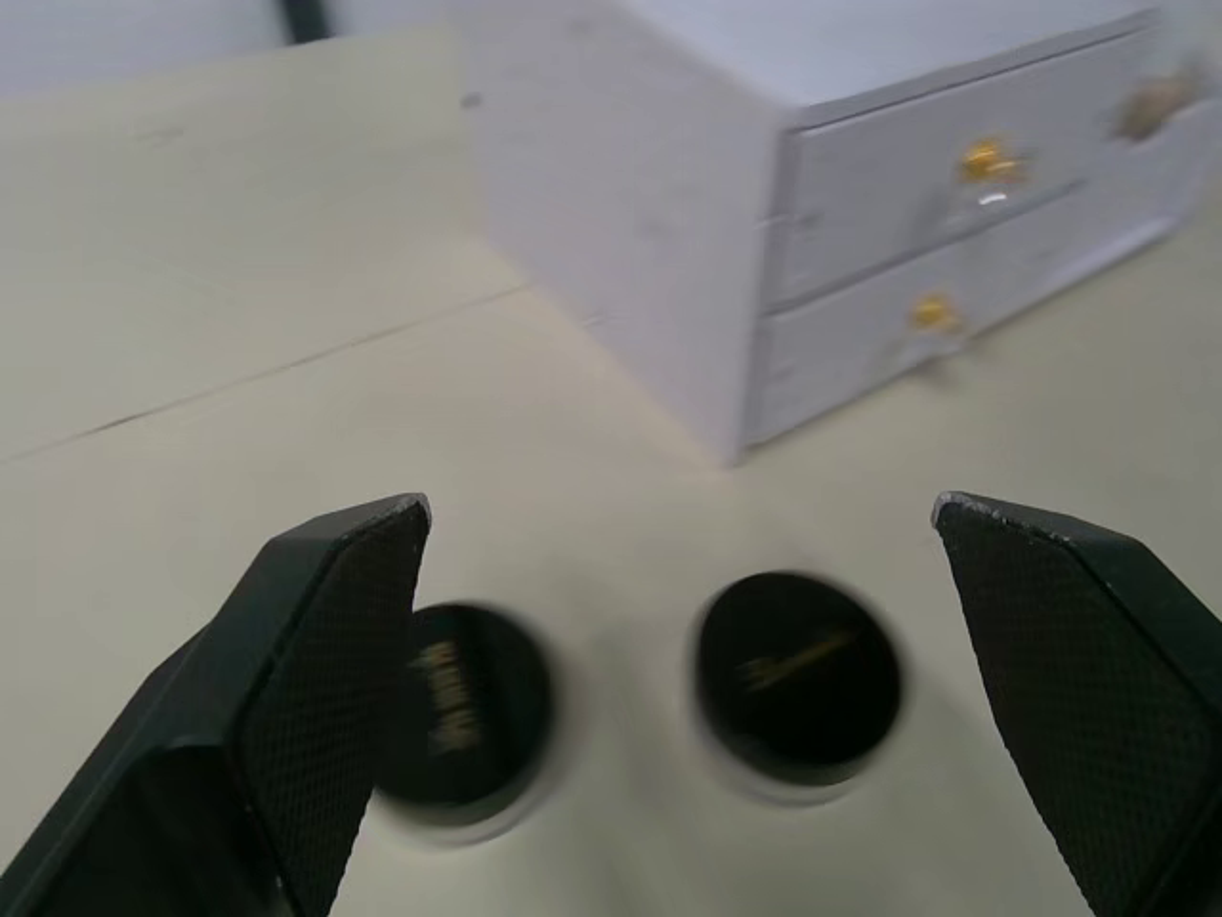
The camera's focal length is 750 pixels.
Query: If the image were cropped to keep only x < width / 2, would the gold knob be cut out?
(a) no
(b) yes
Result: b
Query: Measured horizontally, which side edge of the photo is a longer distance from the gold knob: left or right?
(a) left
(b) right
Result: a
